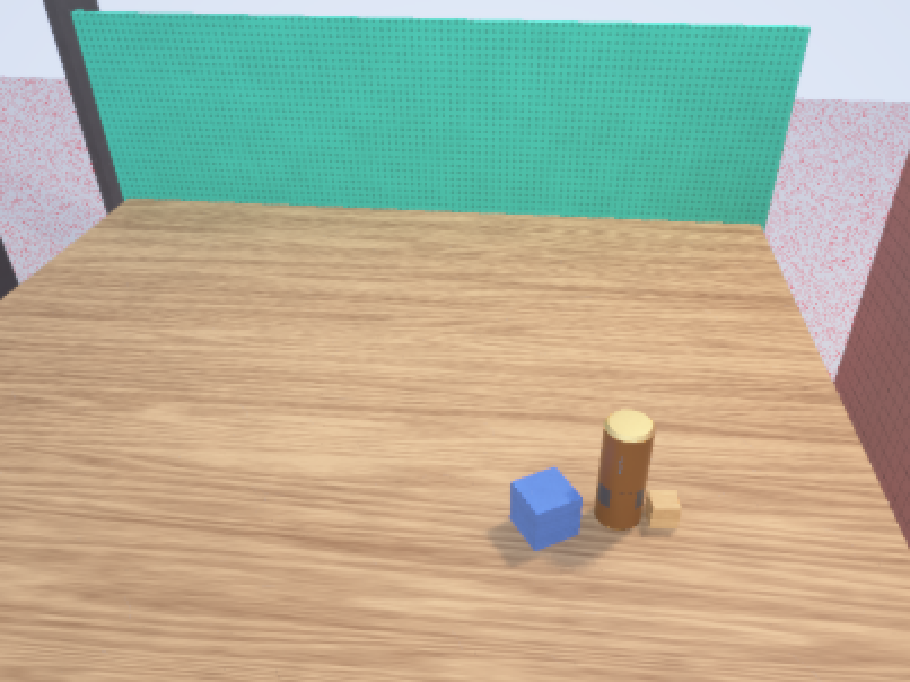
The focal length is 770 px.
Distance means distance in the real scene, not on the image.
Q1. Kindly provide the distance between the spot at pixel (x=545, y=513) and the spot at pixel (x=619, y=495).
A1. 8.5cm

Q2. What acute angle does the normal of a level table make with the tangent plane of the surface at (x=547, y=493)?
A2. 90°

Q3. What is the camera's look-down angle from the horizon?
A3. 32°

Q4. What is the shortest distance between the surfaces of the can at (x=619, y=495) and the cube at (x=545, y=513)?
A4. 2.8cm

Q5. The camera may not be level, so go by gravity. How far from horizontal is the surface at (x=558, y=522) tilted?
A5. 90°

